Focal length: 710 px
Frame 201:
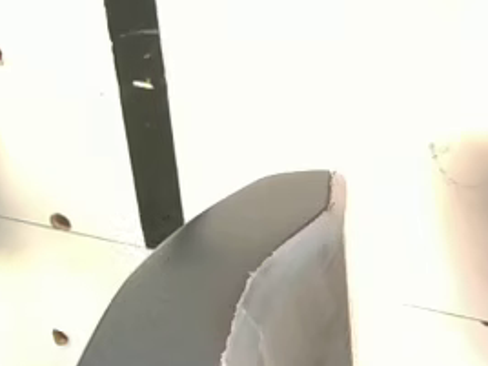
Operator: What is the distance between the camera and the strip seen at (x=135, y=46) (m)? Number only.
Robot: 0.250
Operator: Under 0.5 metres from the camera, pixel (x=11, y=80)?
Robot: Yes
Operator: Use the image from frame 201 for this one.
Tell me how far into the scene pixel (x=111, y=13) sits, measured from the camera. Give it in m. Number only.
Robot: 0.248
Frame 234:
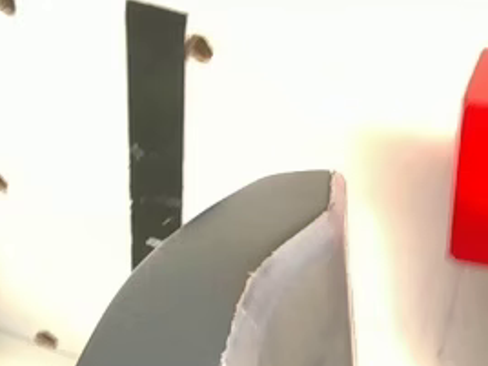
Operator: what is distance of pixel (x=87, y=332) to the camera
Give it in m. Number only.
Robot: 0.284
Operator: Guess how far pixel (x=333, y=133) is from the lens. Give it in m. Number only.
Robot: 0.204
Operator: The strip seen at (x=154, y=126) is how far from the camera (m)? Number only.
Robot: 0.228
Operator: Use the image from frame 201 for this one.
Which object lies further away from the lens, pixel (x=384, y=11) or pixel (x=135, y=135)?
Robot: pixel (x=135, y=135)
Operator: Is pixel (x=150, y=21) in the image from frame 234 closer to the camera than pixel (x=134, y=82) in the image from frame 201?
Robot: Yes
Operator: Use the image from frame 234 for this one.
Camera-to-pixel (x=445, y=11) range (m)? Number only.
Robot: 0.177
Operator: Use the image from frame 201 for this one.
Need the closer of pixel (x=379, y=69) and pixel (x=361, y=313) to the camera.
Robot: pixel (x=379, y=69)
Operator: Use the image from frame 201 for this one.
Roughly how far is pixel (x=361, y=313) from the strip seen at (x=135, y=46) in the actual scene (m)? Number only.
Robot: 0.123
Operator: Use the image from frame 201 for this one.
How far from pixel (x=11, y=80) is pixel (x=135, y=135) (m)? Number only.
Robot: 0.053
